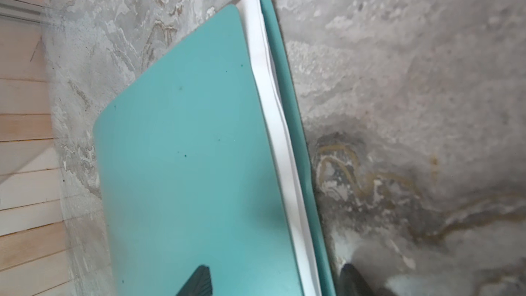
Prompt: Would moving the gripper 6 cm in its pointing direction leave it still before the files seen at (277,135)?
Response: No.

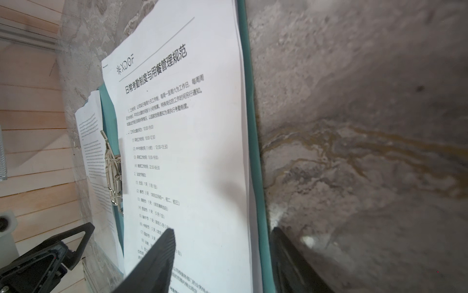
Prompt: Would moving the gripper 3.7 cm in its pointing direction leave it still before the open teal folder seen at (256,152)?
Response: No.

